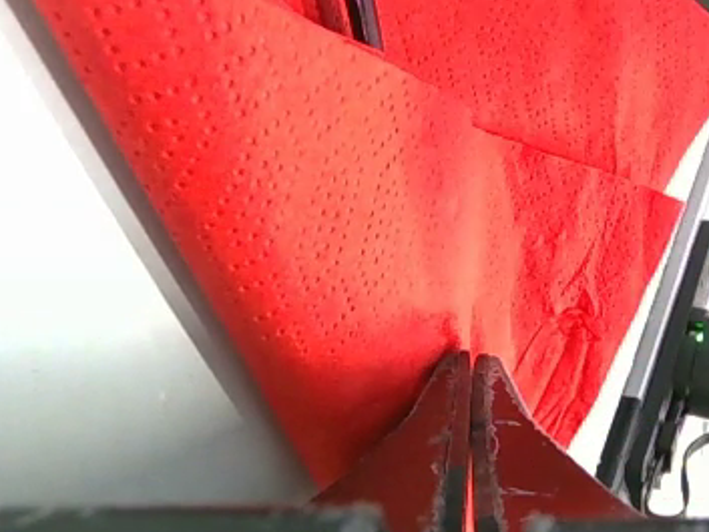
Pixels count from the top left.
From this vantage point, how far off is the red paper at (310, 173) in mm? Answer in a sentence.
I'd estimate 97 mm.
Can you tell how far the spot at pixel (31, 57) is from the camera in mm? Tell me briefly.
About 76 mm.
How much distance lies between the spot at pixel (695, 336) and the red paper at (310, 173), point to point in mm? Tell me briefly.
409 mm
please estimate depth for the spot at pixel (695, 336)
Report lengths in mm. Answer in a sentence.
That's 445 mm.
